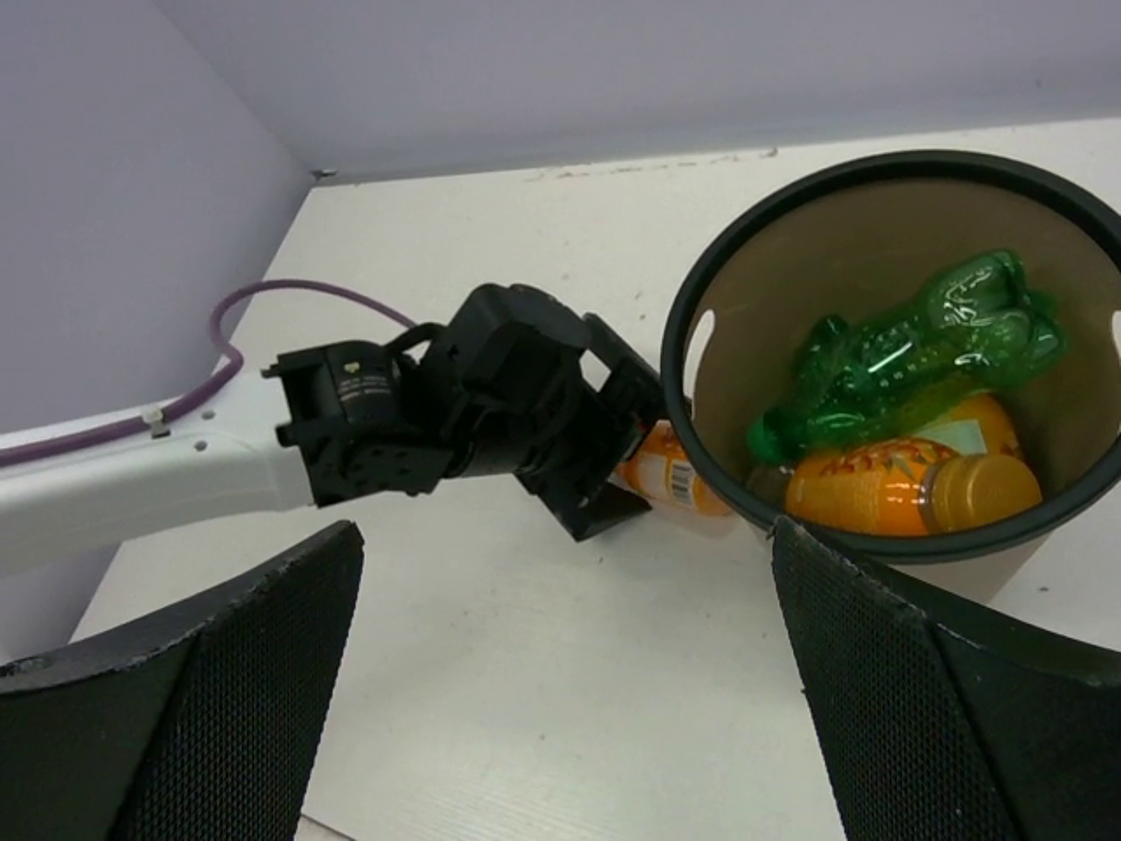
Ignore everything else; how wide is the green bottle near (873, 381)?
0.056 meters.

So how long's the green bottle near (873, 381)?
0.152 meters.

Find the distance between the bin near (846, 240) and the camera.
0.355 meters.

